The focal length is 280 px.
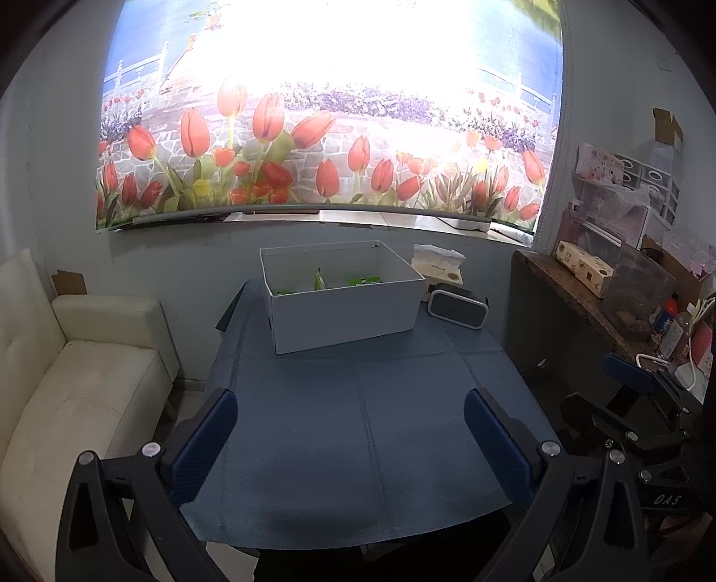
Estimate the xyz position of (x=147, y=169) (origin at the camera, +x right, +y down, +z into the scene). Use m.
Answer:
(-0.558, -0.381, 0.517)

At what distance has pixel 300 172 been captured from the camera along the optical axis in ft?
2.057

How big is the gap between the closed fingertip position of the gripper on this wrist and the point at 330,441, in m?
0.258

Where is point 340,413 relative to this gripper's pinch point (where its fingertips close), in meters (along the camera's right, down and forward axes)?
(-0.018, 0.117, 0.253)

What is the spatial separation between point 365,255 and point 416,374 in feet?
1.066

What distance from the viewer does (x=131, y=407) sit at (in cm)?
58.4

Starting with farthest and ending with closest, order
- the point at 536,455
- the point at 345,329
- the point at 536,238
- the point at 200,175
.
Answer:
1. the point at 536,238
2. the point at 200,175
3. the point at 345,329
4. the point at 536,455

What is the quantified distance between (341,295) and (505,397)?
34.8 cm

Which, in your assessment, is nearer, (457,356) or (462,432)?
(462,432)

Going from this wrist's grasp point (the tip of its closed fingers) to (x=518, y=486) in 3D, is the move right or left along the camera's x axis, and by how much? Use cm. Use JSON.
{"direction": "right", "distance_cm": 5.1}

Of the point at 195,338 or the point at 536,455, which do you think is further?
the point at 195,338

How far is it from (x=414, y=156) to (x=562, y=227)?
0.630 meters

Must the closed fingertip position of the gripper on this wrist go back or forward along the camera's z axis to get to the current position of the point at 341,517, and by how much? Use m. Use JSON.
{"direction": "forward", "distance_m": 0.123}

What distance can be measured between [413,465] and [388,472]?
0.036 meters

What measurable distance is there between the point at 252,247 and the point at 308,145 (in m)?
0.332

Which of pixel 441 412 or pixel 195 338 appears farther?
pixel 195 338

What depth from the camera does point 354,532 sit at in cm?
23.8

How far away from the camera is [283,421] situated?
0.360 meters

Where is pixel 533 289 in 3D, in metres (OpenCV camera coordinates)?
(0.724, -0.079, 0.933)

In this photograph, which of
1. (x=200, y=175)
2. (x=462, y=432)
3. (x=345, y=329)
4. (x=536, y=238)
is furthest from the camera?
(x=536, y=238)

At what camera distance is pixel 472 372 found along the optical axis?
0.477m

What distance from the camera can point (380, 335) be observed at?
0.546m

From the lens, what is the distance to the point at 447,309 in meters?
0.601

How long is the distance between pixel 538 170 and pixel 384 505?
3.342ft

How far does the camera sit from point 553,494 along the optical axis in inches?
1.77

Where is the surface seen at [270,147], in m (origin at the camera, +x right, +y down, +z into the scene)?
(-0.206, -0.402, 0.574)

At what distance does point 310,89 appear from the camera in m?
0.503
